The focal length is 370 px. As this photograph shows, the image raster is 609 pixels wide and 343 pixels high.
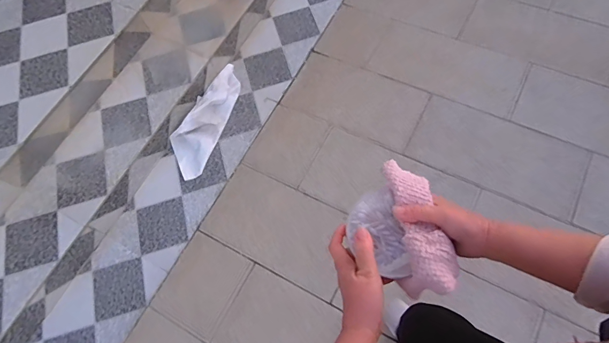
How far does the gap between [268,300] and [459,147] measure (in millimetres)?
870

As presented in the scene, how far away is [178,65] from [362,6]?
0.858 m

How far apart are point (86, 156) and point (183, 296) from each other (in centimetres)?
61.6

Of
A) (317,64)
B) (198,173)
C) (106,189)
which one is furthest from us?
(317,64)

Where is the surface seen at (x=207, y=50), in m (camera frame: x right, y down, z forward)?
(-0.396, -0.494, 1.506)

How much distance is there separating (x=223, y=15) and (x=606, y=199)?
1.578 m

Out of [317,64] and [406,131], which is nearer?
[406,131]

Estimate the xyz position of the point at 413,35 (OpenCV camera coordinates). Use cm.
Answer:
(47.5, -58.9, 160.6)

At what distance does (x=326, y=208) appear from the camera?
132.4 cm

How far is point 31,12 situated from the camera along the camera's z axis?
1471 mm

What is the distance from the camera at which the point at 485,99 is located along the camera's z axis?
1429 mm

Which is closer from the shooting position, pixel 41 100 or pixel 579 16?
pixel 41 100

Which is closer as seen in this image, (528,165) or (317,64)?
(528,165)

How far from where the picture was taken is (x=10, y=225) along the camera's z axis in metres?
1.259

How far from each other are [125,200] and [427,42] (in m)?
1.381

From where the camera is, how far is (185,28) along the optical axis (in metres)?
1.538

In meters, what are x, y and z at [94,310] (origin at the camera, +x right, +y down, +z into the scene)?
(-0.716, 0.472, 1.260)

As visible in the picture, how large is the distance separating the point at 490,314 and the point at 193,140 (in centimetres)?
120.6

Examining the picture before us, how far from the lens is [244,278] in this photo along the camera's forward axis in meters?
1.251

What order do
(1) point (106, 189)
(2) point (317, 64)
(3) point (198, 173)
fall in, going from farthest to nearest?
(2) point (317, 64) → (3) point (198, 173) → (1) point (106, 189)

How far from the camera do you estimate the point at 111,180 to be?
130.4cm

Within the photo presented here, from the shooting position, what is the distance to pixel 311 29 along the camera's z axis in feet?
5.391

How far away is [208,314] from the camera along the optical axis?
1.215 m
